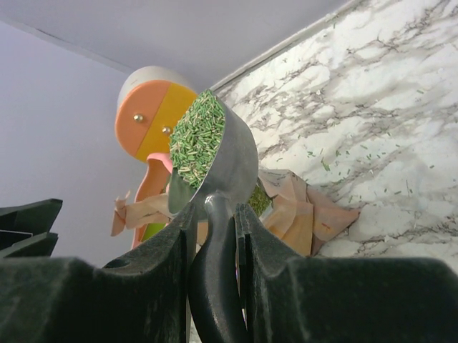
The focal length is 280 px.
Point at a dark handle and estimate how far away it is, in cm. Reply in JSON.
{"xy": [213, 289], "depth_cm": 9.7}
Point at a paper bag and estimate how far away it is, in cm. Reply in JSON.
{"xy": [303, 218], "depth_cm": 36.6}
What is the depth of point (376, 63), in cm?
42.1
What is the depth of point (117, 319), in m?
0.05
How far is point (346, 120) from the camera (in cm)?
43.5
